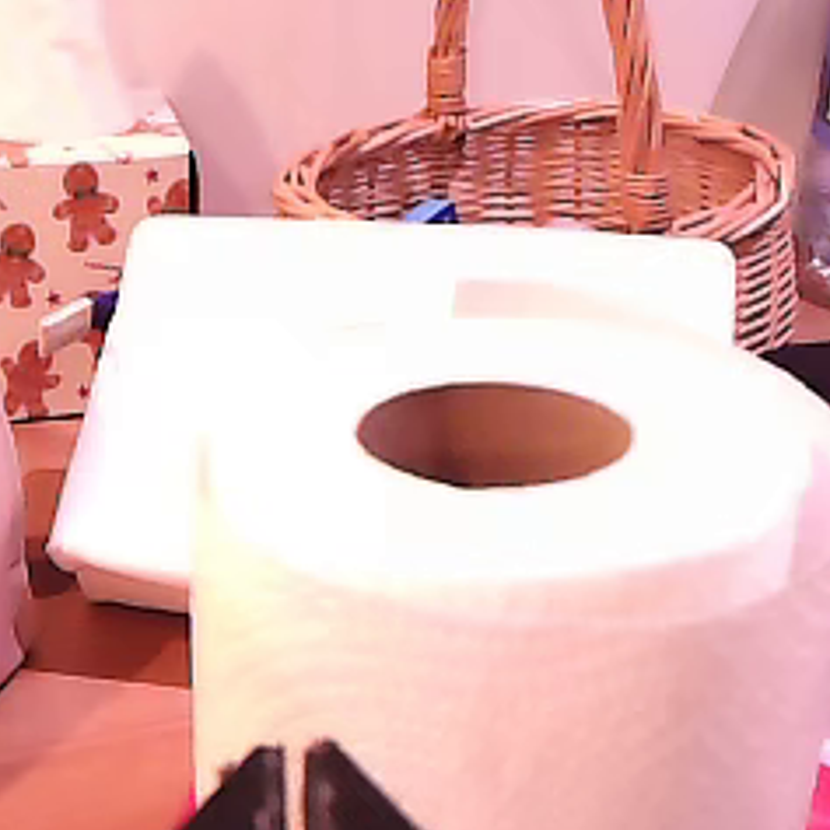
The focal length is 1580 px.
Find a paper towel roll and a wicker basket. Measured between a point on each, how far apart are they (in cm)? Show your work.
Paper towel roll: pixel (534, 562), depth ~ 21.2 cm
Wicker basket: pixel (586, 187), depth ~ 73.7 cm
Difference in the image plane ~ 18.3 cm
Depth difference = 73.7 - 21.2 = 52.5 cm
Total distance = sqrt(difference in the image plane**2 + depth difference**2) = sqrt(18.3**2 + 52.5**2) = 55.6 cm
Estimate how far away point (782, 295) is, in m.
0.608
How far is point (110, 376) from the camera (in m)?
0.565
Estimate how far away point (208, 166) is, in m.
0.783
